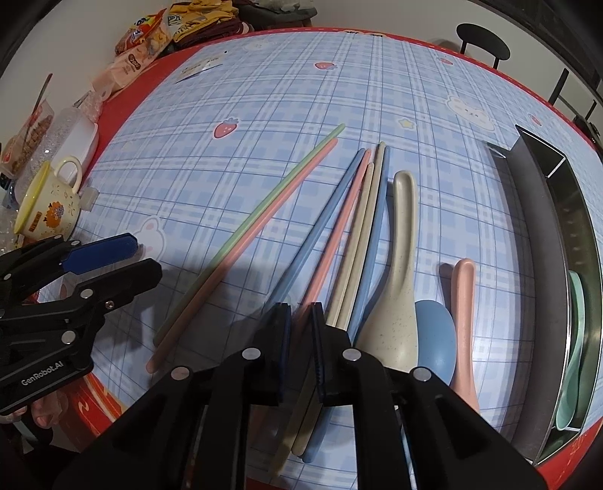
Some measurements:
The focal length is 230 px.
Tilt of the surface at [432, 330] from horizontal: 26 degrees
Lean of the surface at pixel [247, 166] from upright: 90 degrees
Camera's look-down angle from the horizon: 68 degrees
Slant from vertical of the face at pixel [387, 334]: 64 degrees
